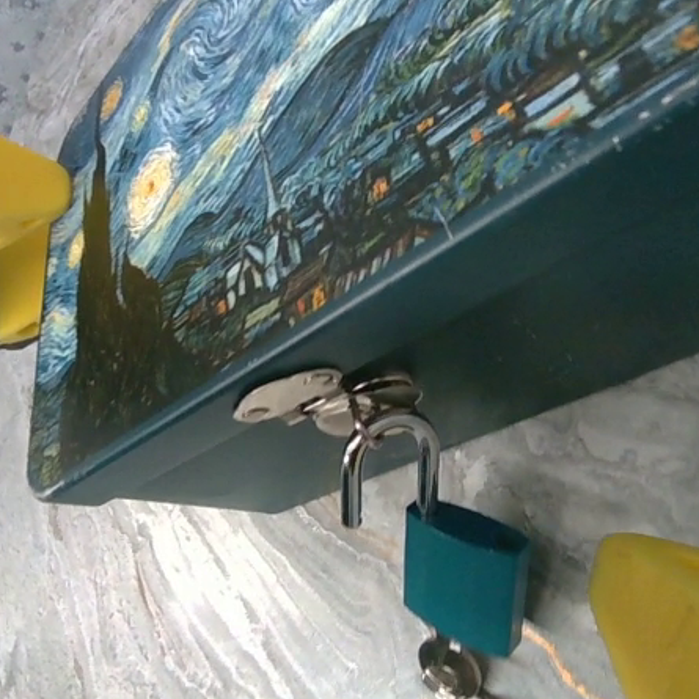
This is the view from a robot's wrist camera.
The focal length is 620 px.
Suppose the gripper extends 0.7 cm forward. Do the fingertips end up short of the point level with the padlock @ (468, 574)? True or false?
True.

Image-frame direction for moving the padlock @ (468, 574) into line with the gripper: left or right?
Left.

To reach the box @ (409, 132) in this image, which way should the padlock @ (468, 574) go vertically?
Up.

